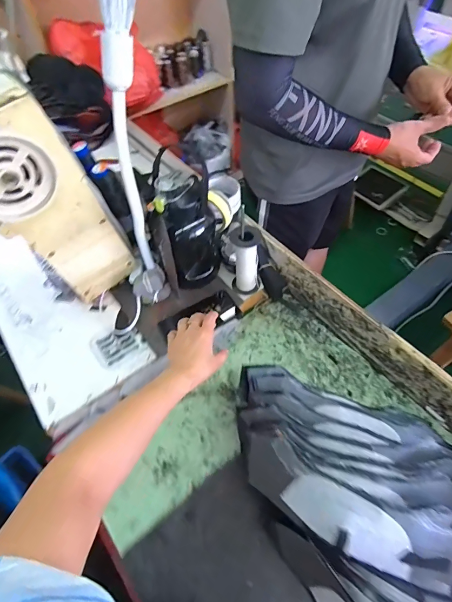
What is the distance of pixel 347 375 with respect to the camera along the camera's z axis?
2.222 feet

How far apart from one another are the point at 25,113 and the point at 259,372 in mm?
469

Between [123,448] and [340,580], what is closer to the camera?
[123,448]

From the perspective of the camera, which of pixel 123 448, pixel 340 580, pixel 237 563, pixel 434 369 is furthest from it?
pixel 434 369

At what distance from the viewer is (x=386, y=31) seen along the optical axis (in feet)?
2.195

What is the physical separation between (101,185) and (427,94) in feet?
2.168

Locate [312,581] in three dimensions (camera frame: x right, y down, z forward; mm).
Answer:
(109, 355, 461)

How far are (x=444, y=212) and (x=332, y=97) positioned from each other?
128.8 centimetres

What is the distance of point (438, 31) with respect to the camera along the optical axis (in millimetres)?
1549

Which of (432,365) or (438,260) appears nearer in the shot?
(432,365)

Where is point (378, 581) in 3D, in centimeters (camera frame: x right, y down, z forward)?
(17.9, 32.9, 42.8)

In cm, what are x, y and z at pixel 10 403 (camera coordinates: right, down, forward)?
(-78.4, 37.3, 132.6)

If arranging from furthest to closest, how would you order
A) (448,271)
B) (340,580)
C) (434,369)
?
1. (448,271)
2. (434,369)
3. (340,580)

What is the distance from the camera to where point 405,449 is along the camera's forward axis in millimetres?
493

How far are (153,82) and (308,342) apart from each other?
1.387 m

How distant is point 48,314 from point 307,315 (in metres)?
0.537

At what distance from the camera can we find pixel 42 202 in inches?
19.66

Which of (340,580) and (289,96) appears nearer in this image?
(340,580)

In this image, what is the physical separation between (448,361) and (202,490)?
866mm

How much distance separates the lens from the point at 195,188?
62.6 cm

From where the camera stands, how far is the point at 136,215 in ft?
1.906

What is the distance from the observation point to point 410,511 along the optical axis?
426mm

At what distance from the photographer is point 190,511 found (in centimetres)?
53.3
